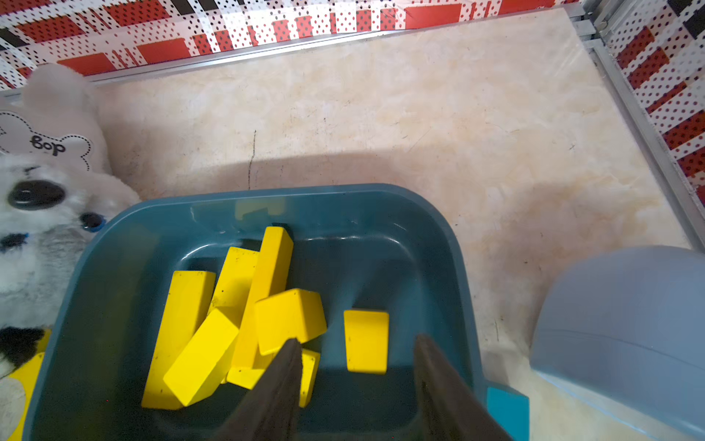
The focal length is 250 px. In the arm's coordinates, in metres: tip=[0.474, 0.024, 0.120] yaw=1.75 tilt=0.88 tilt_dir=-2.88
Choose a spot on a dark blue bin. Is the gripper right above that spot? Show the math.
Dark blue bin: pixel (304, 192)
Spot straight below the gripper: (366, 346)
Offset right in the picture ~ -0.037 m
Offset up in the picture ~ 0.087 m
Picture right, in the arm's axes = (cos(yaw), sin(yaw)) = (cos(1.75), sin(1.75)) = (-0.178, 0.984)
Picture up, in the arm's axes = (-sin(yaw), cos(yaw)) = (-0.984, -0.178)
Move = offset right * picture right + offset up * picture up = -0.037 * (-0.178, 0.984) + 0.087 * (-0.984, -0.178) = (-0.079, -0.052) m
Goal = tip + move = (0.474, 0.024) + (-0.079, -0.052) = (0.395, -0.028) m
Distance to move = sqrt((-0.079)**2 + (-0.052)**2) = 0.095 m
Lined up (within 0.02 m)? 0.095 >= 0.02, so no
